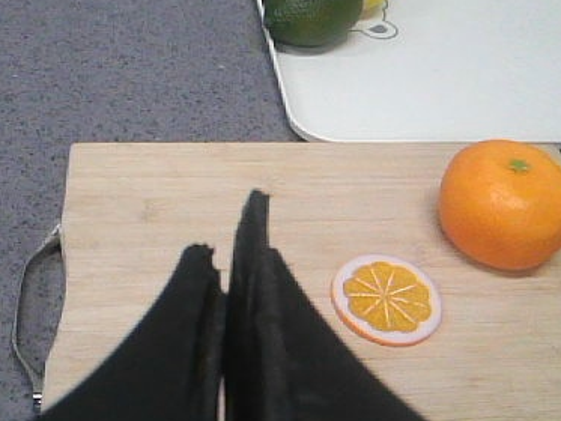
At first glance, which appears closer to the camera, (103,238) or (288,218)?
(103,238)

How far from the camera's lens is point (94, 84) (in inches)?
20.71

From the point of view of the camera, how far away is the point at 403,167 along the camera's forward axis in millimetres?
485

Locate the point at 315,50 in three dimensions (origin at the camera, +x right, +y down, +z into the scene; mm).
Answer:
(29, -131, 595)

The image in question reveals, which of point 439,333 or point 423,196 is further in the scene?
point 423,196

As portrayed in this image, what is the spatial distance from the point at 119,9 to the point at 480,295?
0.377 m

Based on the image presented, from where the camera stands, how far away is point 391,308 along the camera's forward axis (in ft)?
1.299

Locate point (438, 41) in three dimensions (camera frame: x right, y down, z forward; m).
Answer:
(0.135, -0.145, 0.630)

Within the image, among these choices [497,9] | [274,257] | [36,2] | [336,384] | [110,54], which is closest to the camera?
[336,384]

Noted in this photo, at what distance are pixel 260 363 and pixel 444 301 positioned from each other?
33.4cm

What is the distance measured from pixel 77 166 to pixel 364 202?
6.93 inches

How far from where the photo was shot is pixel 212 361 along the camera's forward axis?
0.318 feet

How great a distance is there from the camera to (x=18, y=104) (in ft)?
1.638

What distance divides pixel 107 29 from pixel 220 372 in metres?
0.524

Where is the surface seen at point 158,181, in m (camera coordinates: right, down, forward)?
(-0.073, -0.017, 0.441)

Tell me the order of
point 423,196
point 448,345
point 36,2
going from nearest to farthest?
point 448,345 → point 423,196 → point 36,2

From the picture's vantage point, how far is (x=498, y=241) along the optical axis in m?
0.406

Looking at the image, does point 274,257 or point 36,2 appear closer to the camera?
point 274,257

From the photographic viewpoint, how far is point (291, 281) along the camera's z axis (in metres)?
0.106

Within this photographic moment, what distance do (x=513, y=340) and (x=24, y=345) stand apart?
0.247 m

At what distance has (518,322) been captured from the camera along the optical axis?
406 mm

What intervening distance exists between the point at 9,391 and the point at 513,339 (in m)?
0.251

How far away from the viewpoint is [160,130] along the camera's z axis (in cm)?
50.0
